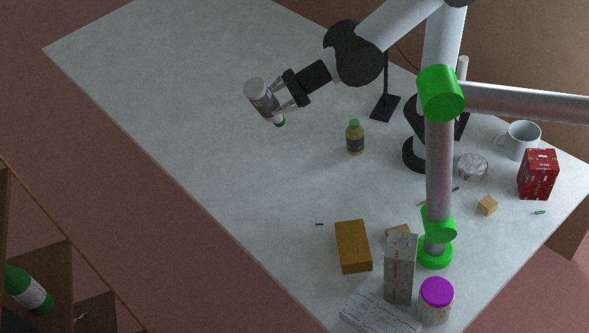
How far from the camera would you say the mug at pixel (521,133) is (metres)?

1.48 m

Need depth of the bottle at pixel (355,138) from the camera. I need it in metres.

1.49 m

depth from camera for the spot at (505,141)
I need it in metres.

1.46 m

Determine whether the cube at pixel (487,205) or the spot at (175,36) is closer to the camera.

the cube at pixel (487,205)

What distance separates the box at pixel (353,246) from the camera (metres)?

1.29 m

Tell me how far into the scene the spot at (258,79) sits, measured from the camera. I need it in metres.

1.13 m

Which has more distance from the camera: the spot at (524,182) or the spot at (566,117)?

the spot at (524,182)

